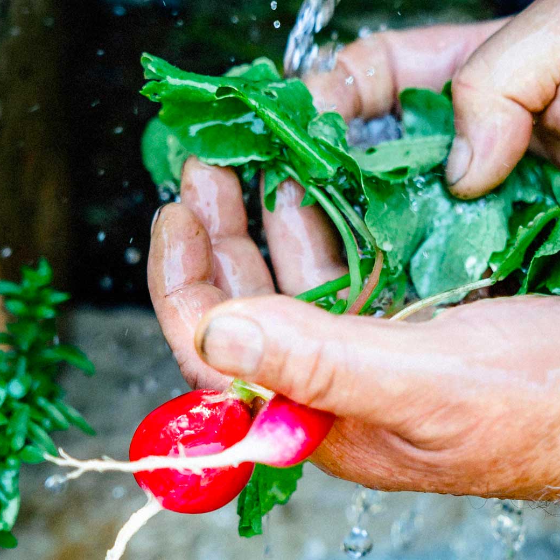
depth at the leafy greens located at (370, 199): 39.0 centimetres
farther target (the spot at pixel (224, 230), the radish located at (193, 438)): The spot at pixel (224, 230)
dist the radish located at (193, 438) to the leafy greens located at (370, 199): 10.6 centimetres
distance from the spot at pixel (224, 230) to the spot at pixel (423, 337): 12.9 centimetres
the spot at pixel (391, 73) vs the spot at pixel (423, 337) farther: The spot at pixel (391, 73)
